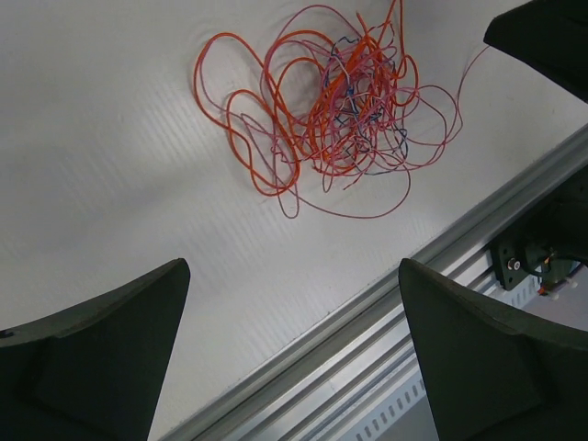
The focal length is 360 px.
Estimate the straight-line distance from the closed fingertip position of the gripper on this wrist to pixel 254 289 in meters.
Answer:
0.131

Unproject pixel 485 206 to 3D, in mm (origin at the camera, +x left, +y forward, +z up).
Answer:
(-210, 361, 26)

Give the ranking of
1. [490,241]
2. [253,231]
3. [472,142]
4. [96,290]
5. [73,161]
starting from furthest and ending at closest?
1. [490,241]
2. [472,142]
3. [253,231]
4. [96,290]
5. [73,161]

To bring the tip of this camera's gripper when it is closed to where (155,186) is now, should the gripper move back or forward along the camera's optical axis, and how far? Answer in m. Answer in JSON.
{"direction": "forward", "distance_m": 0.080}

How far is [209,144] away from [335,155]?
96 millimetres

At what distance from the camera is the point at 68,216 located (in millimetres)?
214

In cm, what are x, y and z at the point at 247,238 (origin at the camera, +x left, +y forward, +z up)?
(2.6, 26.3, -0.6)

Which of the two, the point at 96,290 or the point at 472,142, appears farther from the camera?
the point at 472,142

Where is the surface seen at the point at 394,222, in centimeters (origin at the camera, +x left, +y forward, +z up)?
(-9.9, 31.4, 0.7)

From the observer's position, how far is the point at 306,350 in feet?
1.030

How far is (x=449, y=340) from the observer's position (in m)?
0.099

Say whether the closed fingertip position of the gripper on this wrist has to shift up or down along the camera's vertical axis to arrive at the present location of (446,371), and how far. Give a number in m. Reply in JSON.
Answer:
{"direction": "down", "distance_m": 0.023}

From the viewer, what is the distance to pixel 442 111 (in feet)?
0.995

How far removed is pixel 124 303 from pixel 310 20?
0.747ft

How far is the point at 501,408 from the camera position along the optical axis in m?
0.074

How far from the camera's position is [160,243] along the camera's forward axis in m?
0.240

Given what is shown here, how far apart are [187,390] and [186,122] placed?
0.198 metres

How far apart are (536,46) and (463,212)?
0.627ft

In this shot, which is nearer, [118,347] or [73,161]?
[118,347]

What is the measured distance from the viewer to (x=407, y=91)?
0.928ft

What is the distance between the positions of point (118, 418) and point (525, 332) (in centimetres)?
10.0

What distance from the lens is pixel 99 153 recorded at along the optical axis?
0.698ft

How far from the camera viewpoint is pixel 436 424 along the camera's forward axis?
0.357 feet

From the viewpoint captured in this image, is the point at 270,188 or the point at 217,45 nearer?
the point at 217,45

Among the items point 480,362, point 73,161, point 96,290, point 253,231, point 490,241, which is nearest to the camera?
point 480,362

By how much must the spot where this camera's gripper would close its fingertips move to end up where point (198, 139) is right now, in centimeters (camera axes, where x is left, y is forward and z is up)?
(5.3, 8.3, 7.7)
